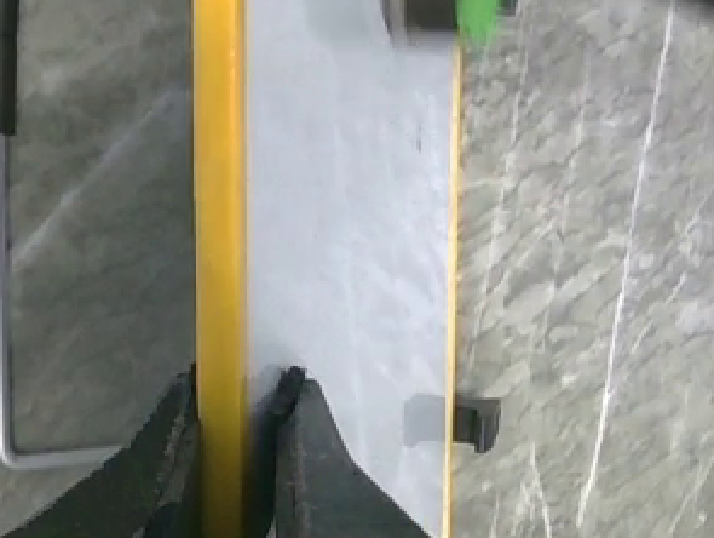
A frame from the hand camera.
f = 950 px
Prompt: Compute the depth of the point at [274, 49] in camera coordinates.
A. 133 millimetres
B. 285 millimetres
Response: A

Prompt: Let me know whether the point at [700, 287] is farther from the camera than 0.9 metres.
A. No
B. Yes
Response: A

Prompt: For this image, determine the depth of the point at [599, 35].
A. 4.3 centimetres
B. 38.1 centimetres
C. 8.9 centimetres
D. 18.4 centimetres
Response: B

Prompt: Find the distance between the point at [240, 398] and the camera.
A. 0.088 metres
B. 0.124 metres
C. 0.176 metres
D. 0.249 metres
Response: B

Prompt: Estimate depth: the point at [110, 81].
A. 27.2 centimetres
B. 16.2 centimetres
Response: A

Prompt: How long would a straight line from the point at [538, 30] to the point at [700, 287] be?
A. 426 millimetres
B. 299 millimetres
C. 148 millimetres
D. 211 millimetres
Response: C

